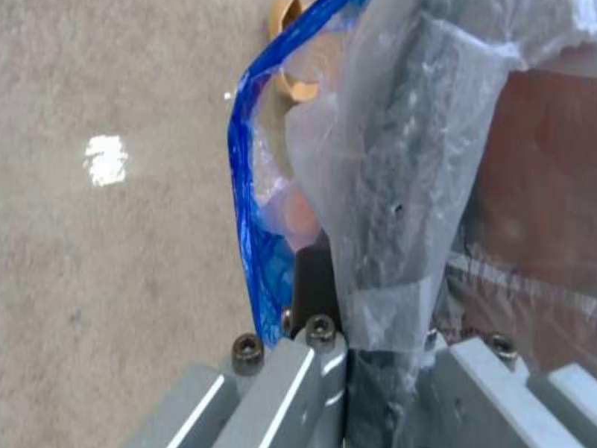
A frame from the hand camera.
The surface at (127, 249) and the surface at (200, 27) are 22.1 centimetres apart.
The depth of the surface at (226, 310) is 44.3 centimetres.
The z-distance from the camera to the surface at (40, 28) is 42.2 centimetres.
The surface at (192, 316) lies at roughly 43.4 centimetres from the camera.
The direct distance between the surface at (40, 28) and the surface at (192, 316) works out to 29.7 centimetres.
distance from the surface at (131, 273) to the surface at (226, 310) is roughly 11.3 centimetres
